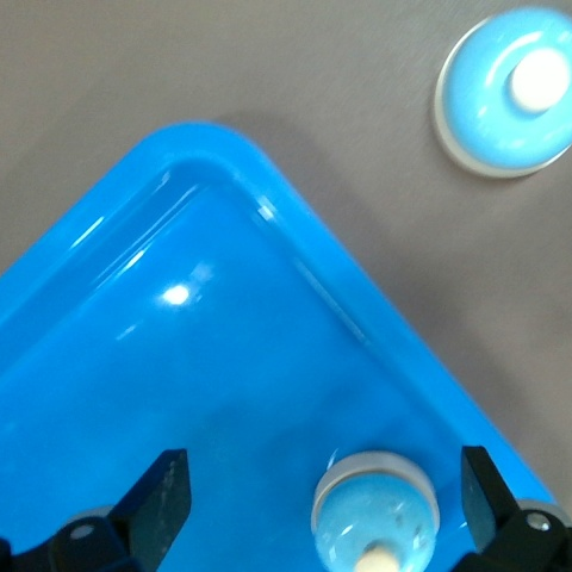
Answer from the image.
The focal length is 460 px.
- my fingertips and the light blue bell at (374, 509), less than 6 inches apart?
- yes
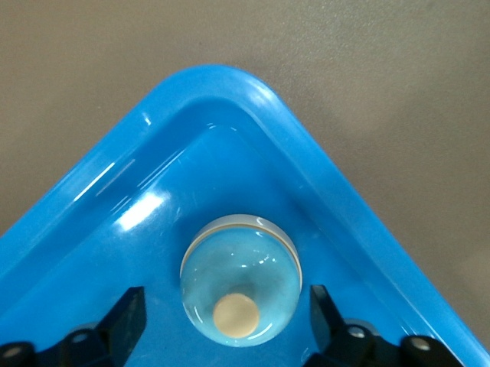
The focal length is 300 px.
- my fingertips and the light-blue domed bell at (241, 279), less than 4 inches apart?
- yes
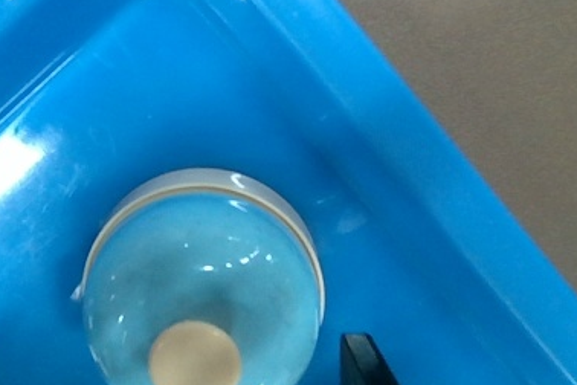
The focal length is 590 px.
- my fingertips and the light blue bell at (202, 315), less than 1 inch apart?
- no
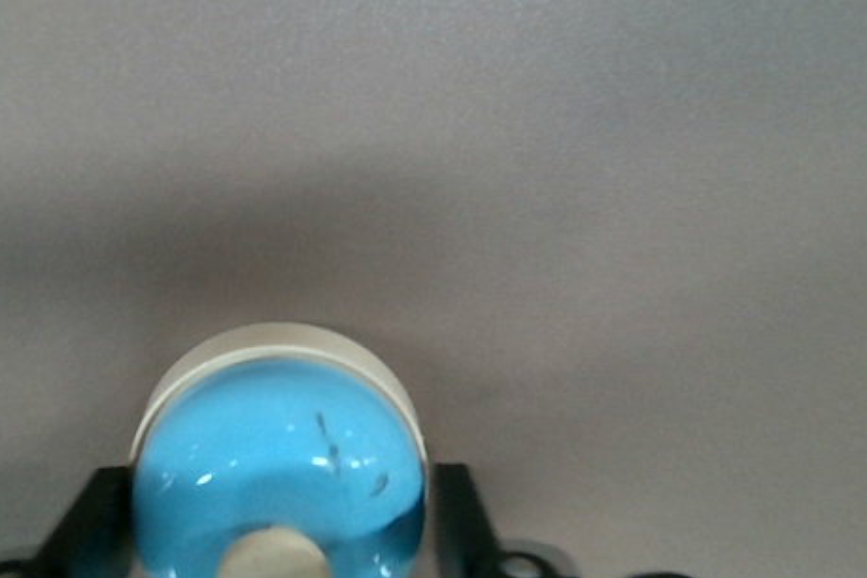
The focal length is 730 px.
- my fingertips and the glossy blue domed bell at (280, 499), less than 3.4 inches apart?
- yes
